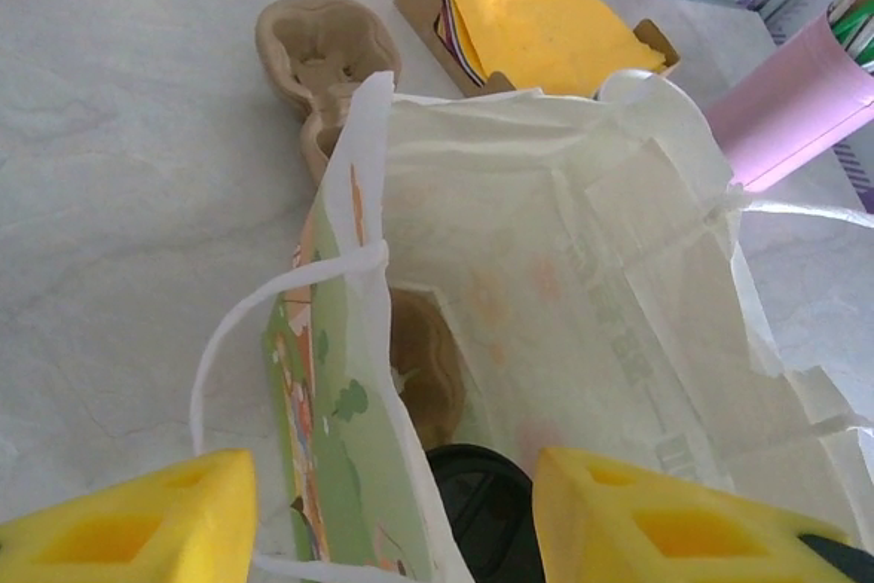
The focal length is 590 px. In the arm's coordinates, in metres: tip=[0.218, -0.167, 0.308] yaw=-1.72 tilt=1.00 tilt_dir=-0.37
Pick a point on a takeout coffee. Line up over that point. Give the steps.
Takeout coffee: at (494, 525)
Where the gripper would land: (234, 554)
Gap right in the picture ≈ 0.102 m
Gap up in the picture ≈ 0.007 m
Picture right, in the arm's axes = (cos(yaw), sin(yaw)) = (cos(-1.72), sin(-1.72)) = (-0.149, -0.989)
Picture up, in the arm's axes = (-sin(yaw), cos(yaw)) = (0.989, -0.149)
Move = gap right * picture right + gap up * picture up = 0.102 * (-0.149, -0.989) + 0.007 * (0.989, -0.149) = (-0.008, -0.102) m
New position = tip + move = (0.218, -0.167) + (-0.008, -0.102) = (0.210, -0.269) m
Length of the move = sqrt((-0.008)^2 + (-0.102)^2) = 0.102 m
Already lined up (within 0.02 m)? 0.102 >= 0.02, so no
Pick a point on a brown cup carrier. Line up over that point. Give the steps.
Brown cup carrier: at (427, 353)
Where the gripper would land: (234, 554)
Gap right in the picture ≈ 0.106 m
Gap up in the picture ≈ 0.118 m
Picture right, in the arm's axes = (cos(yaw), sin(yaw)) = (cos(-1.72), sin(-1.72)) = (-0.149, -0.989)
Picture up, in the arm's axes = (-sin(yaw), cos(yaw)) = (0.989, -0.149)
Move = gap right * picture right + gap up * picture up = 0.106 * (-0.149, -0.989) + 0.118 * (0.989, -0.149) = (0.101, -0.122) m
New position = tip + move = (0.218, -0.167) + (0.101, -0.122) = (0.319, -0.289) m
Length of the move = sqrt(0.101^2 + (-0.122)^2) = 0.158 m
Already lined up (within 0.02 m)? 0.158 >= 0.02, so no
